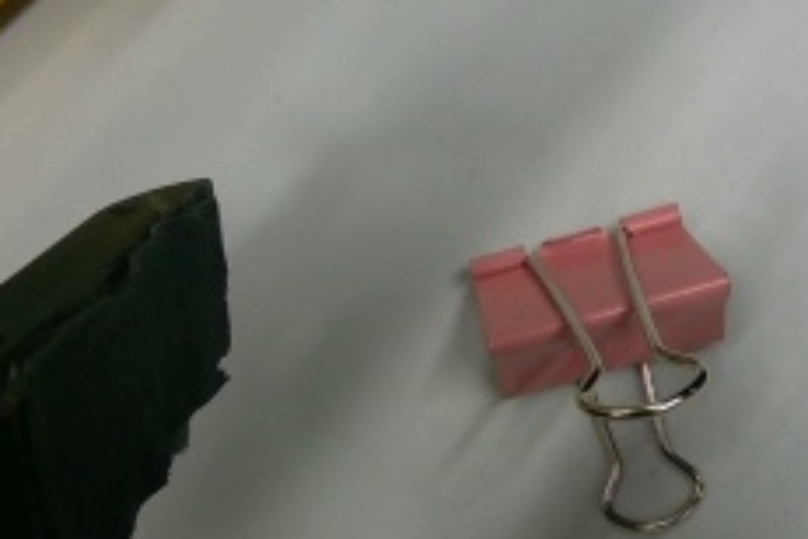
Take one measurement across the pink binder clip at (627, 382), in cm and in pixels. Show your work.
Actual size ≈ 5.4 cm
Edges: (586, 231), (666, 525)
Apparent size = √((666 − 586)² + (525 − 231)²) = 305 px
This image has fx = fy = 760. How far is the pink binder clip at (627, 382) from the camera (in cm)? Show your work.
Depth = focal length × actual size ÷ apparent size = 760 × 5.4 ÷ 305 = 13.5 cm
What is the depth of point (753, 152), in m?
0.16
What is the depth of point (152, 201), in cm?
8.6
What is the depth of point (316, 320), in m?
0.15
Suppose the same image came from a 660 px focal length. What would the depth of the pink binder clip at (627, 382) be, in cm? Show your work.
Depth = focal length × actual size ÷ apparent size = 660 × 5.4 ÷ 305 = 11.7 cm
